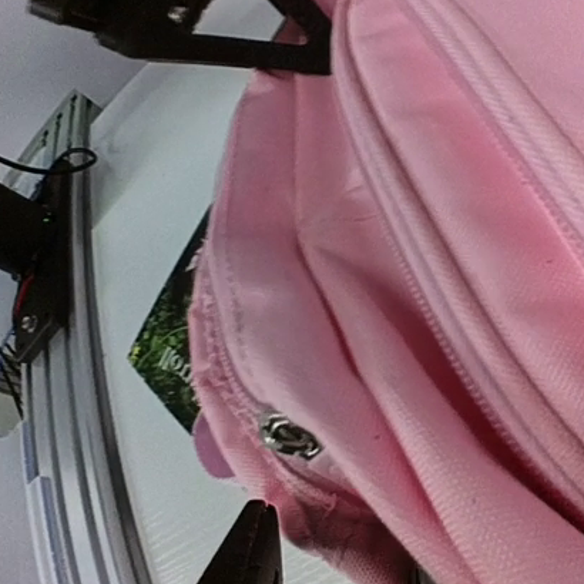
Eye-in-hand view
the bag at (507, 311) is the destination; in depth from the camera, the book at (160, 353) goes closer
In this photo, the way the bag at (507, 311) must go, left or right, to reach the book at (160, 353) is left.
